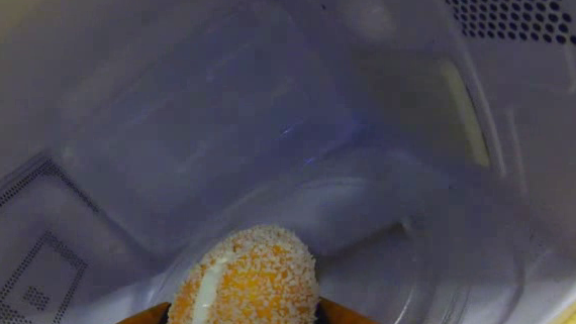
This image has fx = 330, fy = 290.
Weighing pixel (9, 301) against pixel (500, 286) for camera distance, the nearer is pixel (500, 286).
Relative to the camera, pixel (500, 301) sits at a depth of 10.8 cm.
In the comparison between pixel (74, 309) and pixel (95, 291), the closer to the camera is pixel (74, 309).
